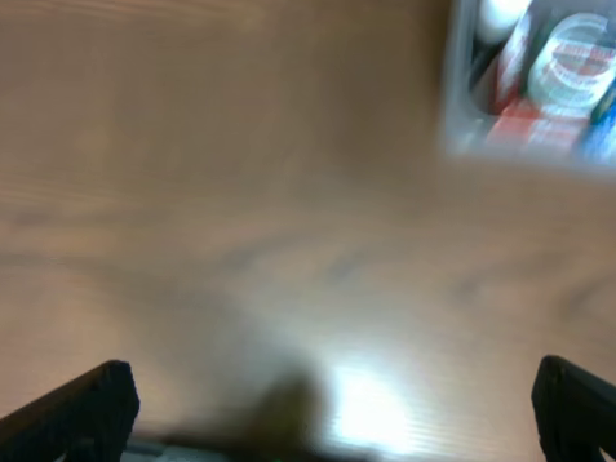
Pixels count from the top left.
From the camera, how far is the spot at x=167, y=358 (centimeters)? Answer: Roughly 39.3 cm.
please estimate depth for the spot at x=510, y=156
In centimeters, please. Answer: Roughly 36.1 cm.
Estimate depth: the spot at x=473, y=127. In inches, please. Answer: Roughly 14.4 in.
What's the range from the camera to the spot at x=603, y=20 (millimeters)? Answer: Roughly 332 mm.
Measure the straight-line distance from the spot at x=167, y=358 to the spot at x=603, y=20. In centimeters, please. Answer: Roughly 47.8 cm.
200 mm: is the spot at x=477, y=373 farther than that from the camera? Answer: Yes.
